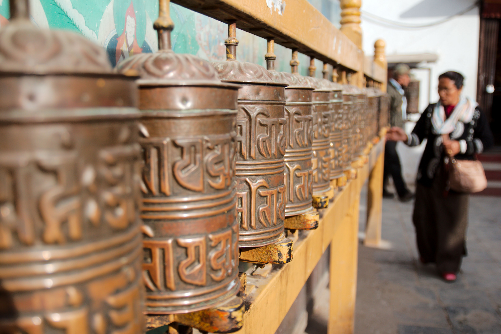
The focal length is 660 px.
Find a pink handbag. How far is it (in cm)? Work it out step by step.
Position in the image: (466, 176)
Endpoints: (449, 168), (486, 185)
Size in the image = sqrt((486 - 449)^2 + (185 - 168)^2) = 41 px
Physical size ≈ 29.3 cm
Depth = focal length * physical size / size in the image = 660 * 29.3 / 41 = 471.7 cm
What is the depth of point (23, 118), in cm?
146.8
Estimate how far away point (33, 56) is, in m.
1.486
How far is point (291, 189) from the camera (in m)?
2.096
